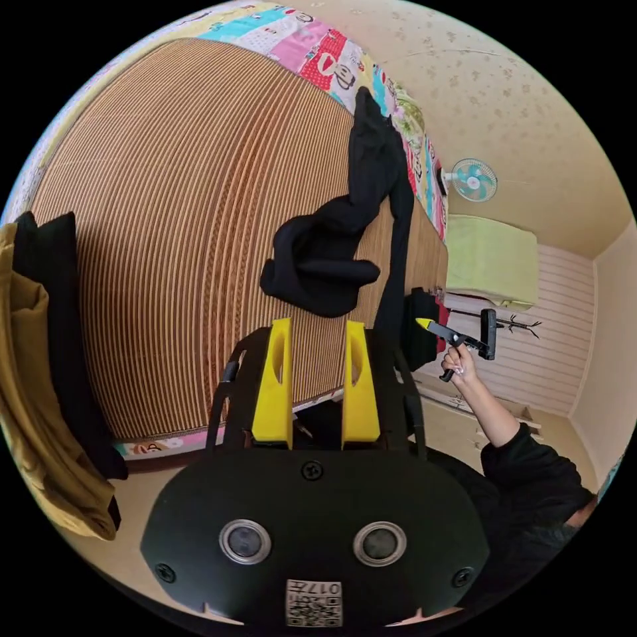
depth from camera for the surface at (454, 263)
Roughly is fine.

1.60 metres

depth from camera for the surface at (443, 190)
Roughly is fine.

0.89 metres

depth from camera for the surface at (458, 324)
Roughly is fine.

1.94 metres

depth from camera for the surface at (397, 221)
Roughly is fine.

0.49 metres

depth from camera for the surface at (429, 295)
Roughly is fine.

0.61 metres

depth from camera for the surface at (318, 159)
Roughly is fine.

0.26 metres

